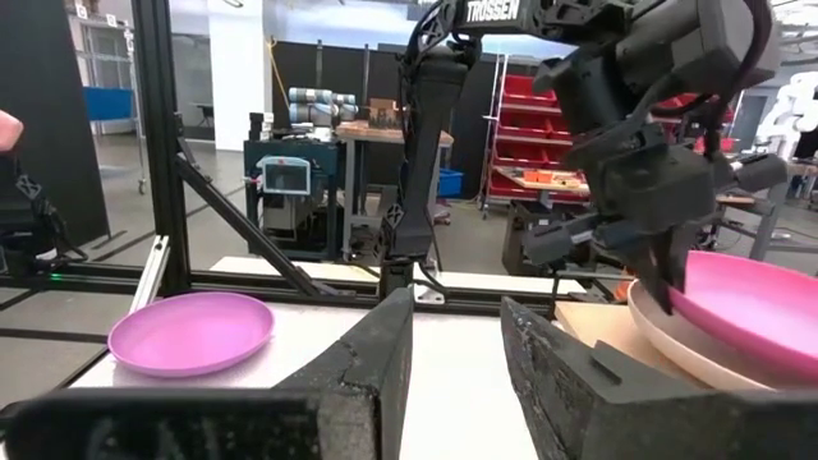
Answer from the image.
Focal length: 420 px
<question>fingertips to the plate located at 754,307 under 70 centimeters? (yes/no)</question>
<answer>Yes.</answer>
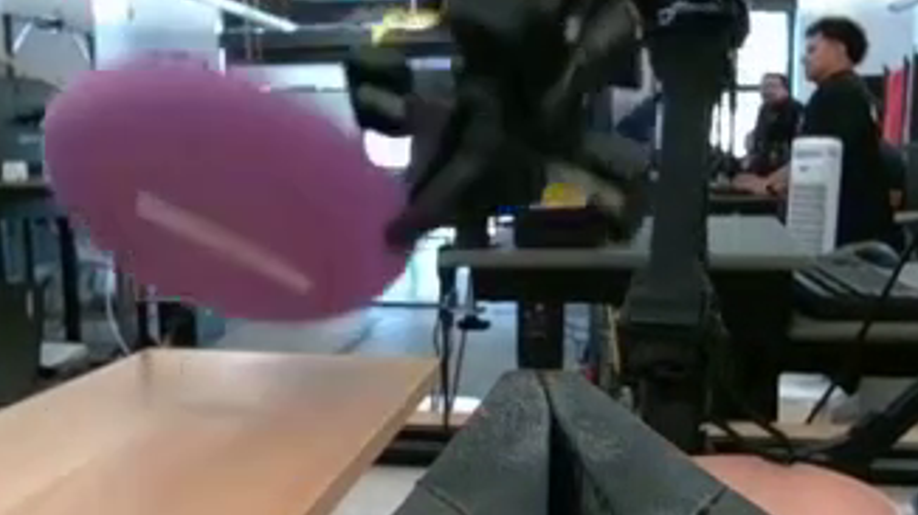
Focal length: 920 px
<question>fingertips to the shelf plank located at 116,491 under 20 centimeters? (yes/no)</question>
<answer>No.</answer>
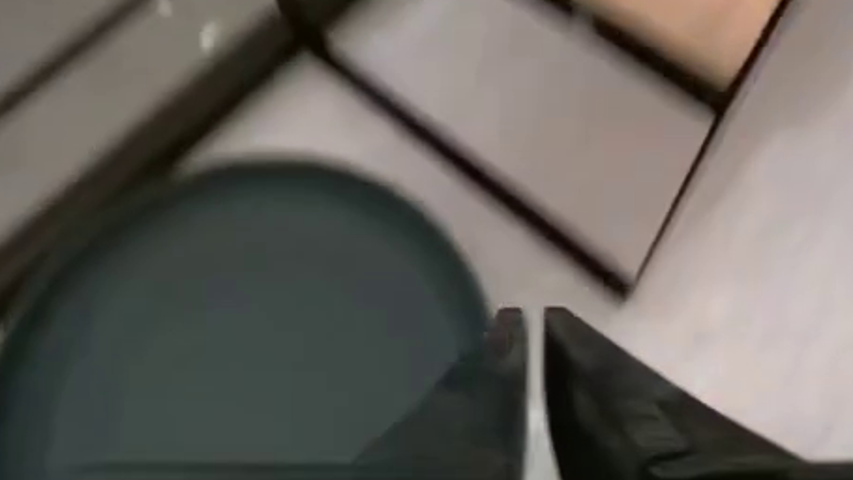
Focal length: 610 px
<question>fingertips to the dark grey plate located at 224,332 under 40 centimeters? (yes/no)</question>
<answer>Yes.</answer>
